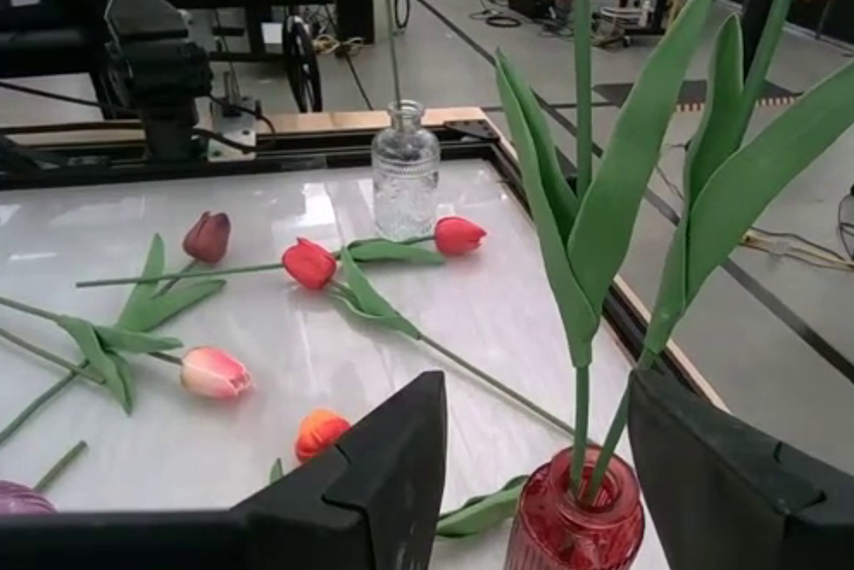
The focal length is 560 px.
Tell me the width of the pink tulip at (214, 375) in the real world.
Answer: Approximately 43 mm
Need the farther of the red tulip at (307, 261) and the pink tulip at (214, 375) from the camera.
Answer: The red tulip
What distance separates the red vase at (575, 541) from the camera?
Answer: Approximately 202 mm
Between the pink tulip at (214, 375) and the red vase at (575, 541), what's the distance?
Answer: Approximately 276 mm
